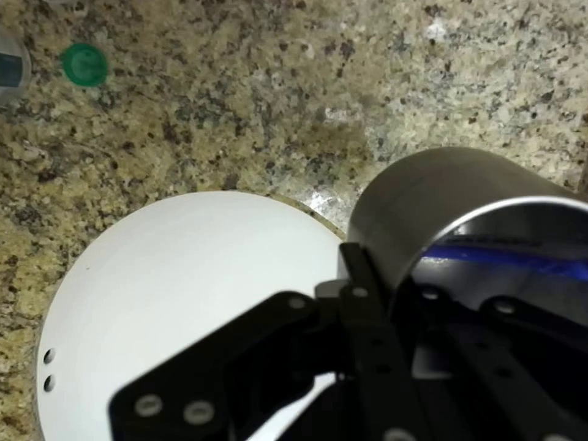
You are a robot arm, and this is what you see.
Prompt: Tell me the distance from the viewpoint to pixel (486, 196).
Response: Approx. 129 mm

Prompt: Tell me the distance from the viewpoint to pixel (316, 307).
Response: Approx. 123 mm

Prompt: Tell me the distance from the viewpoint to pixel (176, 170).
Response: Approx. 357 mm

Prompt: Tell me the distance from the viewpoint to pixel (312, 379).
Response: Approx. 125 mm

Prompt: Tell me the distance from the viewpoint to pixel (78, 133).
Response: Approx. 348 mm

